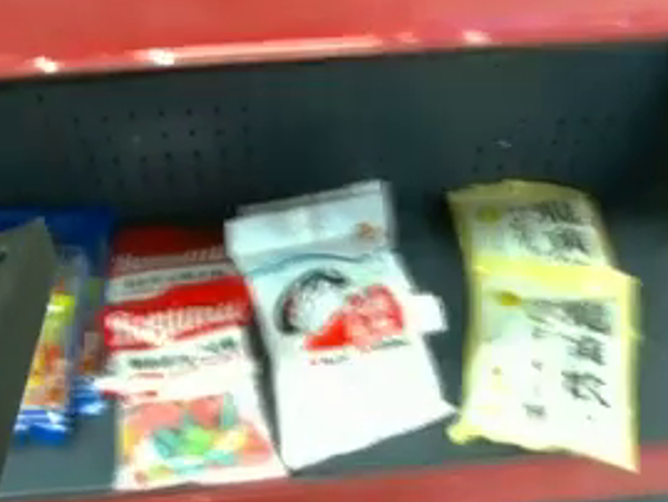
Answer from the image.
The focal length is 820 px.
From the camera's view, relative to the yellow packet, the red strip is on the left.
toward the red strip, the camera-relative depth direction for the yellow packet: closer
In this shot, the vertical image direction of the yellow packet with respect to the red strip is down.
